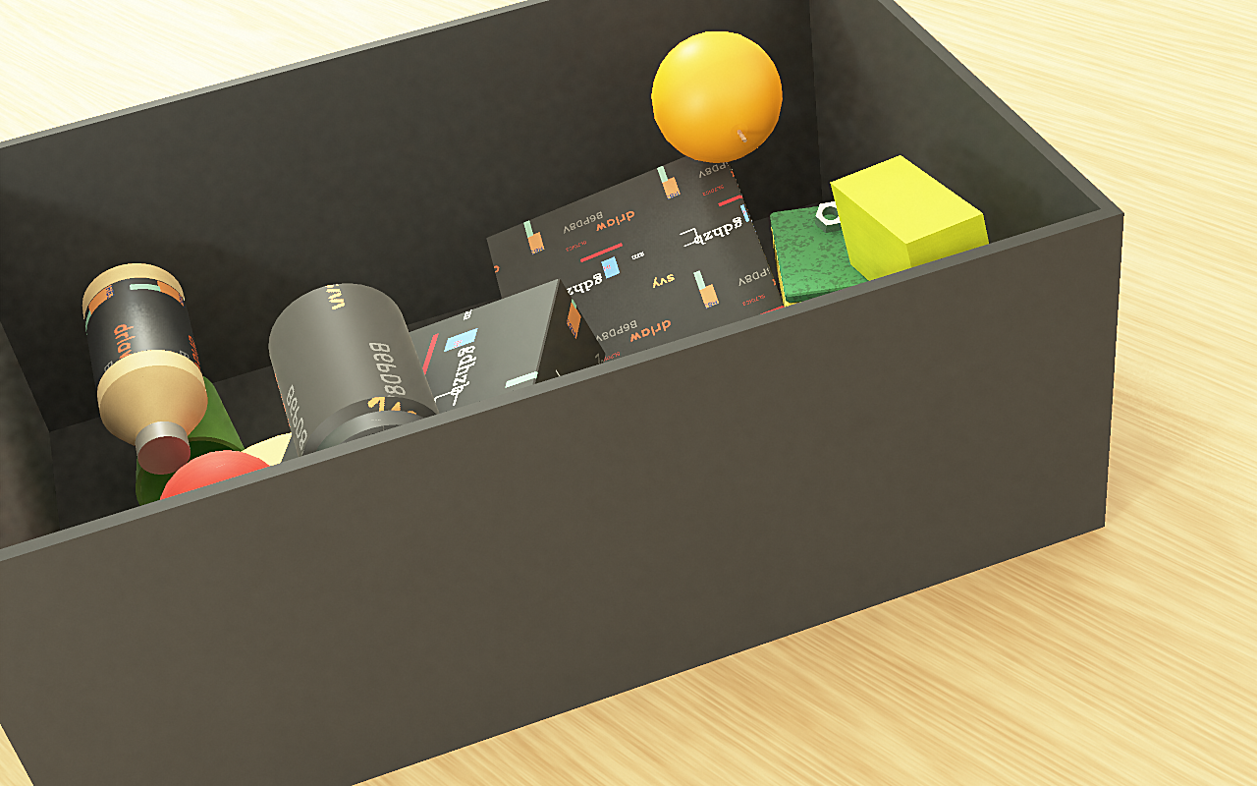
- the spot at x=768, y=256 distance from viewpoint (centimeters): 126.7
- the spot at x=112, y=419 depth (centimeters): 103.2
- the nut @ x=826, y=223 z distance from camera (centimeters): 105.5
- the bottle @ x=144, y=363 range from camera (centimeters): 103.0
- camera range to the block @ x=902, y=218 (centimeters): 93.5
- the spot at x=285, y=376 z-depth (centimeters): 91.0
